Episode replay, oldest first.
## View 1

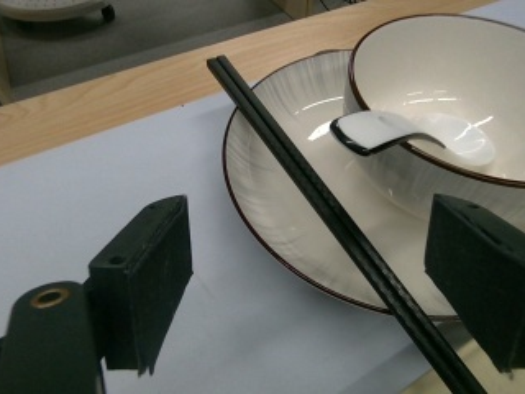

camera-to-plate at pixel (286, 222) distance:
0.181 m
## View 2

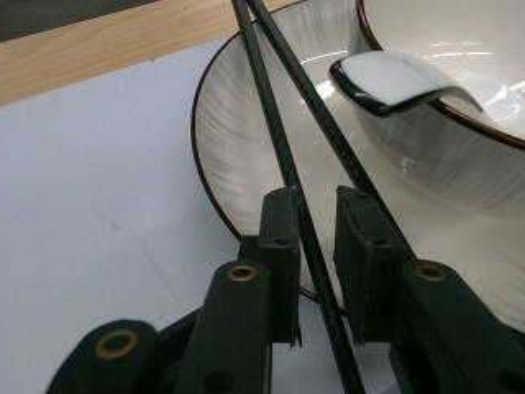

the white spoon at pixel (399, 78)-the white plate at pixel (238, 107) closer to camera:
The white spoon
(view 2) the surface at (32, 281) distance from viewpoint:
0.140 m
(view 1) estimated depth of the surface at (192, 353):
0.155 m
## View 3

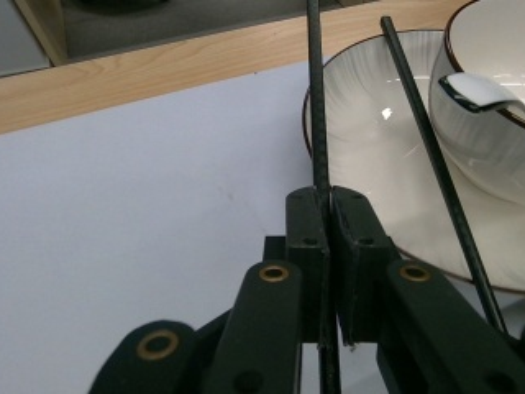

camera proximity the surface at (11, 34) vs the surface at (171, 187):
The surface at (171, 187)
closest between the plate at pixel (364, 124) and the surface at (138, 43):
The plate at pixel (364, 124)
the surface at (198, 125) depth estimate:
0.225 m
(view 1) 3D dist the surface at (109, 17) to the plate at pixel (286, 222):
1.676 m
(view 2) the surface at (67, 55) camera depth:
0.246 m
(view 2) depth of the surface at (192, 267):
0.142 m
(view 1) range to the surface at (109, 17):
1.514 m
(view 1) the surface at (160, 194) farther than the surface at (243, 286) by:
0.035 m
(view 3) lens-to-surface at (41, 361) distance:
0.149 m
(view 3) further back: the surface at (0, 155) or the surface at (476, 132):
The surface at (0, 155)
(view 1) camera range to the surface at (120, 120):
0.277 m
